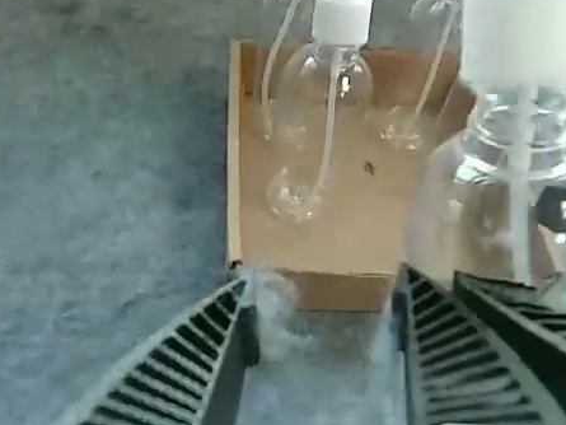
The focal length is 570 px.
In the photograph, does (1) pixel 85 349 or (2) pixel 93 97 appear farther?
(2) pixel 93 97

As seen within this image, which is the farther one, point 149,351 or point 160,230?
point 160,230

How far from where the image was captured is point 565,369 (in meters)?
0.088

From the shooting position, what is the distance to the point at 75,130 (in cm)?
32.4

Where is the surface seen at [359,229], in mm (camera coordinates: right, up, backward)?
(40, -9, -303)

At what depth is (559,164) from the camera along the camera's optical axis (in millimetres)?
110

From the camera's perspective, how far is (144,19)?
1.286 feet

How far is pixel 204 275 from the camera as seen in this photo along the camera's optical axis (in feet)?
0.910

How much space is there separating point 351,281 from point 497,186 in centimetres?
14.8

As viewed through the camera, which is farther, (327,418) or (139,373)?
(327,418)

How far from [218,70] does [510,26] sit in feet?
0.936

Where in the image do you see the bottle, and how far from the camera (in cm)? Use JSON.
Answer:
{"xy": [517, 187], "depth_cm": 11.1}

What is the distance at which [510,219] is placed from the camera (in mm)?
111

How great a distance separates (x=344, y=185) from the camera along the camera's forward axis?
12.66 inches

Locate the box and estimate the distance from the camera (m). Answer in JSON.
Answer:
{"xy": [249, 155], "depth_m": 0.326}

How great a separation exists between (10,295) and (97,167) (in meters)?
0.082

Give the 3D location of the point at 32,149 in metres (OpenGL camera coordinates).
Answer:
(-0.135, 0.034, -0.313)

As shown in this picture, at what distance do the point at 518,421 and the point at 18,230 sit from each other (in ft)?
0.843

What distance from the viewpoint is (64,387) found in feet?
0.782
